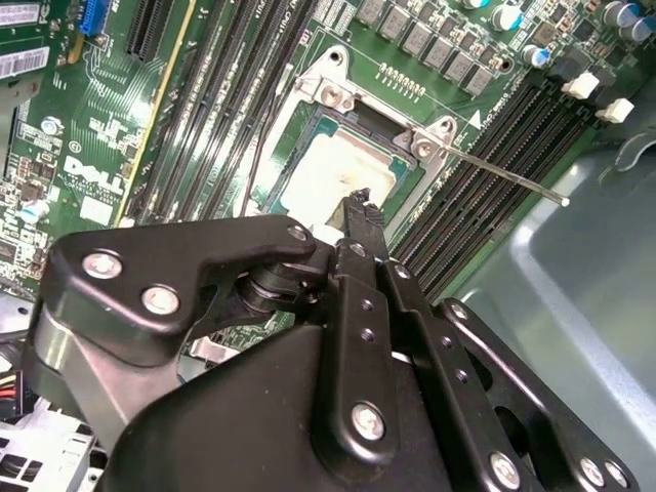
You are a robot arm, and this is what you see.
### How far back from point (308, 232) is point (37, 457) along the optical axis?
approximately 4.1 inches

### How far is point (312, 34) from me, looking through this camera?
approximately 6.2 inches

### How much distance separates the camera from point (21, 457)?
approximately 8.6 inches

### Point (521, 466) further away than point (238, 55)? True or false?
false

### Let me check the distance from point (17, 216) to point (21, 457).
approximately 5.2 inches

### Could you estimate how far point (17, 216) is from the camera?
approximately 7.6 inches

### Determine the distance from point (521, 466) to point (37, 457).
approximately 10.2 inches

